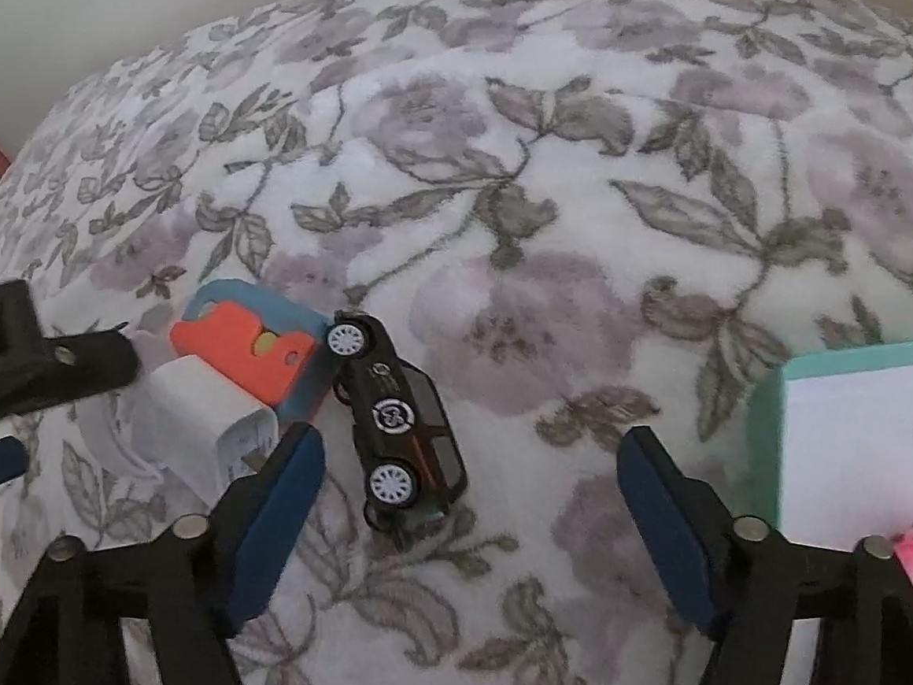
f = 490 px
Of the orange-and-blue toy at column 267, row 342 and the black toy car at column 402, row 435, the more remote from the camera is the orange-and-blue toy.
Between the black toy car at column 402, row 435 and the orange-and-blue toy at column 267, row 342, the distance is 0.07 m.
